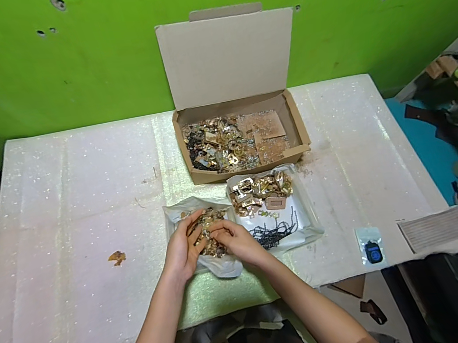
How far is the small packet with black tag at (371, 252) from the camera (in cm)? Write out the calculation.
Opposite edges: (366, 227), (377, 270)
Physical size ≈ 11.7 cm
Size in the image = sqrt((377 - 366)^2 + (270 - 227)^2) = 44 px
Focal length ≈ 220 px
Depth = focal length * physical size / size in the image = 220 * 11.7 / 44 = 58.5 cm
